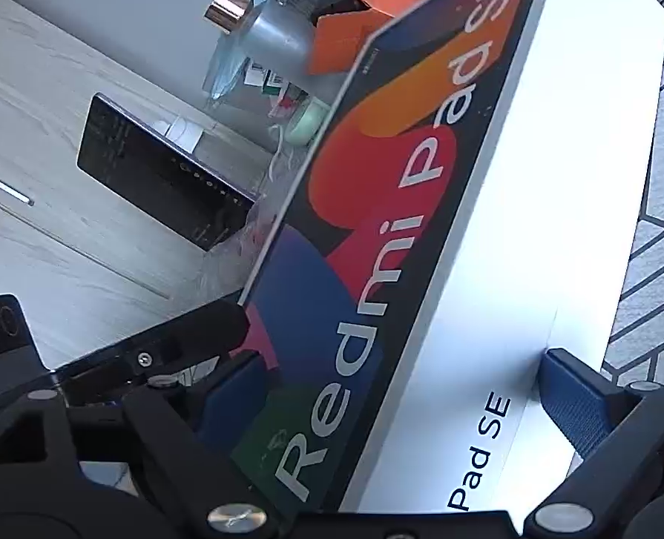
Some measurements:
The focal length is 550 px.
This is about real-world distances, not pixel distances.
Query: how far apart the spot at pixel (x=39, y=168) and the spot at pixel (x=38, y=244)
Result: 5.7 inches or so.
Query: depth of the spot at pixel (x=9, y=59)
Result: It's about 36.5 inches away.
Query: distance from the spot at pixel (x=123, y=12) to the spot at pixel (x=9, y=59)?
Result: Roughly 11.3 inches.
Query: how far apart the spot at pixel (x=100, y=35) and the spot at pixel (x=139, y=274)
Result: Estimated: 19.1 inches.
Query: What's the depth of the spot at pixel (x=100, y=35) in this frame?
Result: 38.6 inches, roughly.
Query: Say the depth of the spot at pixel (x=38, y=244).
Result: 37.3 inches or so.
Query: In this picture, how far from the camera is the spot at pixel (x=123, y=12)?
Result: The camera is 34.6 inches from the spot at pixel (x=123, y=12).
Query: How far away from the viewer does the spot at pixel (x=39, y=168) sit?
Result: About 37.6 inches from the camera.
